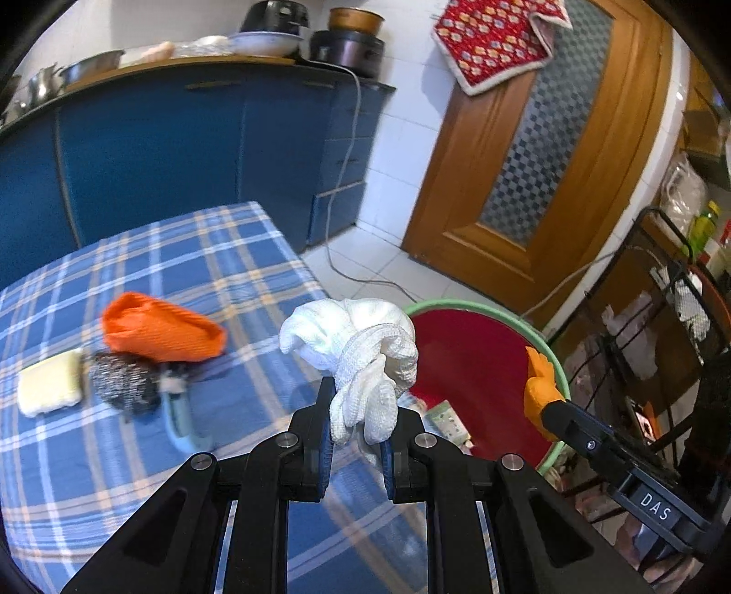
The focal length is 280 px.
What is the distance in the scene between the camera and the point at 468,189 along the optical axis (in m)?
1.038

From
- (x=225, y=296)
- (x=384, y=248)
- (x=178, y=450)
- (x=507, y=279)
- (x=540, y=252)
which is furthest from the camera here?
(x=384, y=248)

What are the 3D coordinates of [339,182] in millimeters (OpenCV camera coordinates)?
(-85, -559, 1122)

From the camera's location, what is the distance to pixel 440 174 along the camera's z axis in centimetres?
105.4

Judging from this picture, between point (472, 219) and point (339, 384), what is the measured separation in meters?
1.208

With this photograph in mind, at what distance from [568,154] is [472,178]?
1.446ft

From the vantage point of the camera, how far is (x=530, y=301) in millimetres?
1173

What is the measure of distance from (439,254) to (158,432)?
1299mm

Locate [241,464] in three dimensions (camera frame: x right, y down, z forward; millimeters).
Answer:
(-36, 46, 71)

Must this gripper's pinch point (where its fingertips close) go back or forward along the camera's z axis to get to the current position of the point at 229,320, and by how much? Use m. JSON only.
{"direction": "forward", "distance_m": 0.095}

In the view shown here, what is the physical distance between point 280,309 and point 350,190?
1138mm

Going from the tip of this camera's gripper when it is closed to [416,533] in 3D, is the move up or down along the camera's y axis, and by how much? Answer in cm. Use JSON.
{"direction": "down", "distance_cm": 10.6}

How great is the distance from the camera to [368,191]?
134.2cm

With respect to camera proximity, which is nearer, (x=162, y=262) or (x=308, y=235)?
(x=162, y=262)

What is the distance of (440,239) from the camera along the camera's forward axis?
4.040 ft

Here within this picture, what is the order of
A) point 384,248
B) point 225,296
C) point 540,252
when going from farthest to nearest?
point 384,248
point 540,252
point 225,296

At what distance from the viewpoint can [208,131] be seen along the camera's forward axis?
1.621 feet

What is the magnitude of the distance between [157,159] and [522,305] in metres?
1.487

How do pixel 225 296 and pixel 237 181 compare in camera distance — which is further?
pixel 237 181

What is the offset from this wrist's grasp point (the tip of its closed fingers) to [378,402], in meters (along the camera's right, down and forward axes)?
(0.006, -0.008, -0.048)

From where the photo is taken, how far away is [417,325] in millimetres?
338

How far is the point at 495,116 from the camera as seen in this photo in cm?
79.6

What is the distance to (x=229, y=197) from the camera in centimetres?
68.4

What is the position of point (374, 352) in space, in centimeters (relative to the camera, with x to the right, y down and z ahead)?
(0.6, 1.4, 10.2)

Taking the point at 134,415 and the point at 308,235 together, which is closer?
the point at 134,415

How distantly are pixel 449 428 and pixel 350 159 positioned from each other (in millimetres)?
1091

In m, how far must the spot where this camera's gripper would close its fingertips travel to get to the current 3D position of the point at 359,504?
0.087
